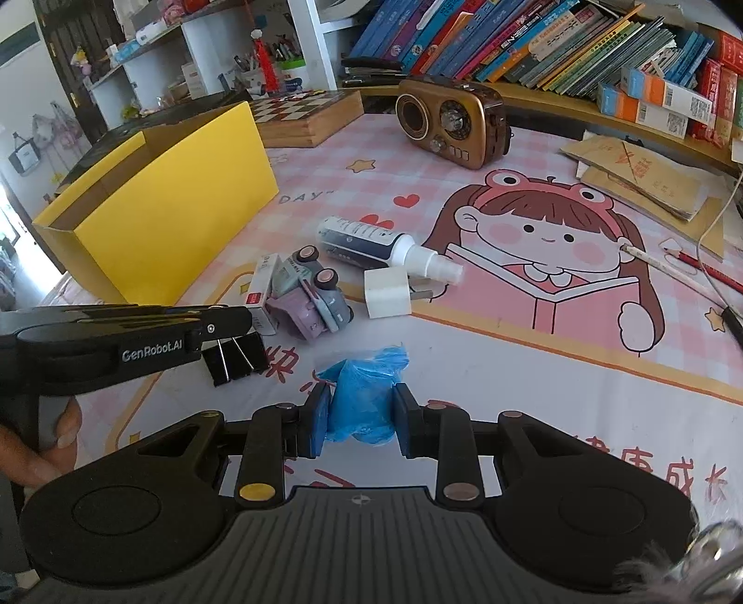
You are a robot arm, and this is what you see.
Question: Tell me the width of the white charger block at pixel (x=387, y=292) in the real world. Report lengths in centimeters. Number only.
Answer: 2.9

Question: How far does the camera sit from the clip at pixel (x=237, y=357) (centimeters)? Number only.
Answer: 21.6

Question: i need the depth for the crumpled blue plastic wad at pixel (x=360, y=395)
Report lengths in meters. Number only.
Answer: 0.136

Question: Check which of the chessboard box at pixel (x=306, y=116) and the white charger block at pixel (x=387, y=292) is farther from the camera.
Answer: chessboard box

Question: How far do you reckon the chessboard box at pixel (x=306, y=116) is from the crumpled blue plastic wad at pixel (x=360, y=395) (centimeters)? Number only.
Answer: 42.8

